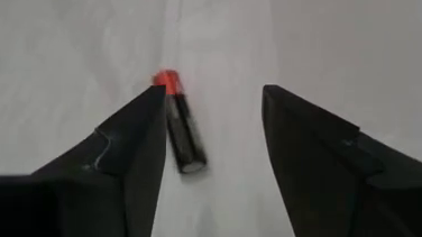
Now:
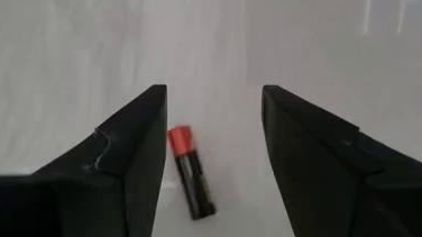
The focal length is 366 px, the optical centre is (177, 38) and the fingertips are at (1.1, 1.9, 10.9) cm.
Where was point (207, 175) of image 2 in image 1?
[196, 122]
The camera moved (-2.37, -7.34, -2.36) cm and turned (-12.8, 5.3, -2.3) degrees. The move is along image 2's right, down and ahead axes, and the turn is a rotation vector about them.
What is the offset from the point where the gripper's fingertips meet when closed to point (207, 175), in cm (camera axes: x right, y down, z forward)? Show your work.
In image 1: (196, 122)
Lens distortion: small
With the camera's turn undone = (196, 122) rotated by (12.8, -5.3, 2.3) degrees = (160, 39)
Shift in y = 39 - 175 = -136 px
Pixels from centre = 39 - 38 = 1 px
Depth = (focal length * move down - pixels from centre * move ahead) / shift = (366 * (-7.34) - 1 * (-2.36)) / (-136) = (-2686.44 - (-2.36)) / (-136) = -2684.08 / (-136) = 19.7 cm
Right of the camera = (x - centre x) * depth / focal length = (207 - 177) * 19.7 / 366 = 1.6 cm
Down from the camera = (y - centre y) * depth / focal length = (175 - 38) * 19.7 / 366 = 7.4 cm
From the fingertips = (right, down, depth) - fingertips = (1.6, 7.4, 19.7) - (1.1, 1.9, 10.9) = (0.5, 5.5, 8.8) cm
Between the fingers? no
